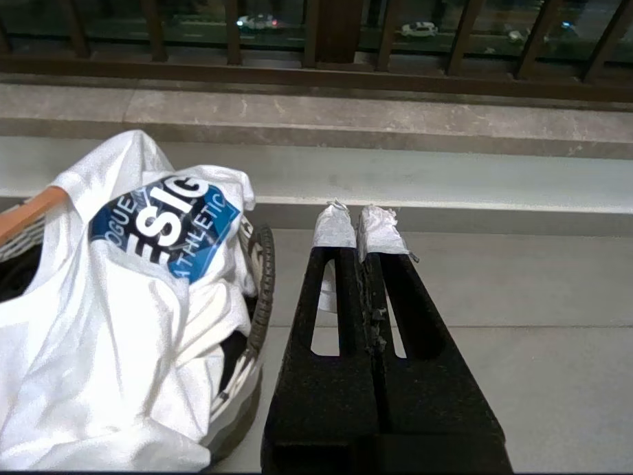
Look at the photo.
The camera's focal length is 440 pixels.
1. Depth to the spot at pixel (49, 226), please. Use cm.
50.2
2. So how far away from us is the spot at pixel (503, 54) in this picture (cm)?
78.1
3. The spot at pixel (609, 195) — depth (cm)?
89.9
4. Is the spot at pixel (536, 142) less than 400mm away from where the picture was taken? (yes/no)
No
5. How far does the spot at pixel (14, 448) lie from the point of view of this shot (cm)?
33.3
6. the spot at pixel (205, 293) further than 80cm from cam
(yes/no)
No
